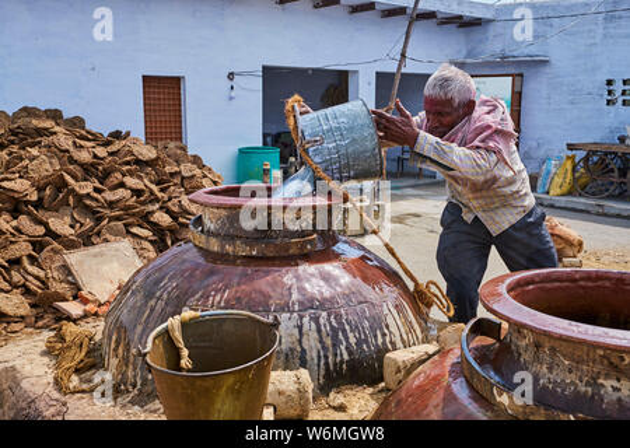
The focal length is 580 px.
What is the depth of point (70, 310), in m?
4.805
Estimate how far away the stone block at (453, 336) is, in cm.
283.8
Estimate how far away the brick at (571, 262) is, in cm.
682.4
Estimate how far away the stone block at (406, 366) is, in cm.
270.9
